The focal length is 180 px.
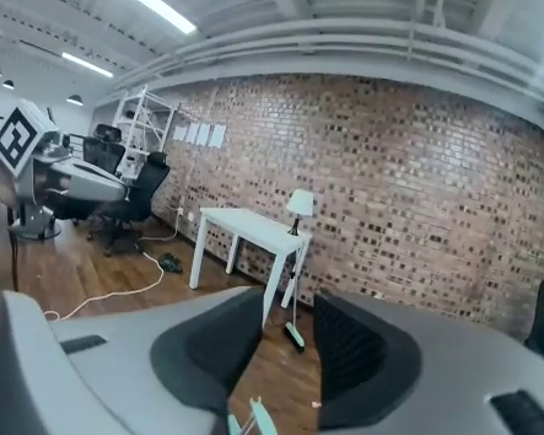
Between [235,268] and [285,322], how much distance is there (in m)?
0.828

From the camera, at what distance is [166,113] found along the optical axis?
2.663m

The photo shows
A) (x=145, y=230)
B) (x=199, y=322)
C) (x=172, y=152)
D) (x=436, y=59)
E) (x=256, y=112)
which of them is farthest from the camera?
(x=172, y=152)

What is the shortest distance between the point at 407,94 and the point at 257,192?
1.725m

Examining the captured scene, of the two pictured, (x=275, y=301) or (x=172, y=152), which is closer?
(x=275, y=301)

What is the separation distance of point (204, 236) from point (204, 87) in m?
2.217

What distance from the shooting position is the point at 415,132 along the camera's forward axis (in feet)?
3.848

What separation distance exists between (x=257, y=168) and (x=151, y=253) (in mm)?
1488

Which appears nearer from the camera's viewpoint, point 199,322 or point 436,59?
point 199,322

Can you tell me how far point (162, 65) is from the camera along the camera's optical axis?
7.479 ft

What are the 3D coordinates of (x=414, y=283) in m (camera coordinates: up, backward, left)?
(-0.576, -1.253, -1.151)

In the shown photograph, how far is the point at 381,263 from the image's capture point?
1380 mm

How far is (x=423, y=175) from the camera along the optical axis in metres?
1.183

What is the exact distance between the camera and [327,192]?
61.59 inches

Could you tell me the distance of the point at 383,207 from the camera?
135.3 cm

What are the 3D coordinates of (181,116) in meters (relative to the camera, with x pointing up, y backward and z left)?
(1.538, -2.488, 1.452)

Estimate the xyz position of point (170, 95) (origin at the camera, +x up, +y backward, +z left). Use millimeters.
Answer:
(2125, -2683, 1883)

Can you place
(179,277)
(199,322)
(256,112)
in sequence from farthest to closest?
(256,112) → (179,277) → (199,322)

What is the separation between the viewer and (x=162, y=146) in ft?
8.675

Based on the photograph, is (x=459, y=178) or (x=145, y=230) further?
(x=145, y=230)

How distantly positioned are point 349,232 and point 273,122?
1.334 m

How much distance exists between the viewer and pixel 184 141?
2.427 meters

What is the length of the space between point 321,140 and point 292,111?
0.456 metres
